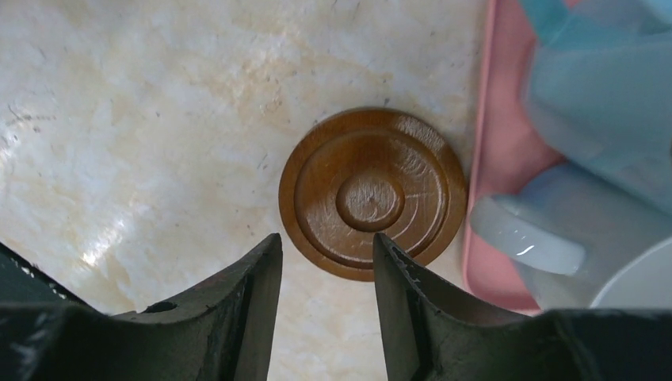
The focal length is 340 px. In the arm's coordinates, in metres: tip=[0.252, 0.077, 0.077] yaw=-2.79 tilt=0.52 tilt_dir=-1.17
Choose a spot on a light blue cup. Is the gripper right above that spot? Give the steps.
Light blue cup: pixel (598, 89)
Spot straight below the gripper: (331, 193)
Gap right in the image ≈ 0.096 m
Gap up in the image ≈ 0.064 m
Image right, in the arm's axes = (cos(yaw), sin(yaw)) = (cos(-2.79), sin(-2.79)) = (-0.939, -0.344)
Image up, in the arm's axes = (-sin(yaw), cos(yaw)) = (0.344, -0.939)
Move = gap right × image right + gap up × image up = 0.096 × (-0.939, -0.344) + 0.064 × (0.344, -0.939) = (-0.068, -0.093) m
Target = tip + move = (0.252, 0.077) + (-0.068, -0.093) = (0.184, -0.016) m
Distance to move = √((-0.068)² + (-0.093)²) = 0.115 m
Lined up (within 0.02 m)? 0.115 ≥ 0.02, so no
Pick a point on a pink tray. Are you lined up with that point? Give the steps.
Pink tray: pixel (512, 154)
Spot straight below the gripper: (331, 193)
Gap right in the image ≈ 0.104 m
Gap up in the image ≈ 0.025 m
Image right, in the arm's axes = (cos(yaw), sin(yaw)) = (cos(-2.79), sin(-2.79)) = (-0.939, -0.344)
Image up, in the arm's axes = (-sin(yaw), cos(yaw)) = (0.344, -0.939)
Move = gap right × image right + gap up × image up = 0.104 × (-0.939, -0.344) + 0.025 × (0.344, -0.939) = (-0.089, -0.059) m
Target = tip + move = (0.252, 0.077) + (-0.089, -0.059) = (0.163, 0.018) m
Distance to move = √((-0.089)² + (-0.059)²) = 0.107 m
Lined up (within 0.02 m)? 0.107 ≥ 0.02, so no
